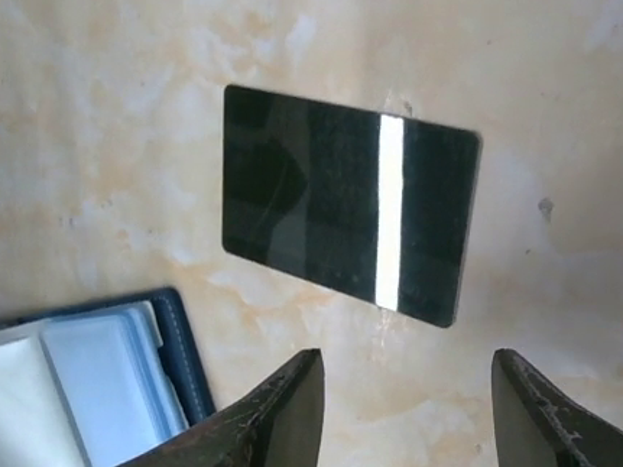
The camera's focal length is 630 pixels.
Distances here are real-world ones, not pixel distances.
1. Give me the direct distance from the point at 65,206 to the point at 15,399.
0.093 m
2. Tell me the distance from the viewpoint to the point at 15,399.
0.292 m
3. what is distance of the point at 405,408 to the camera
0.182 m
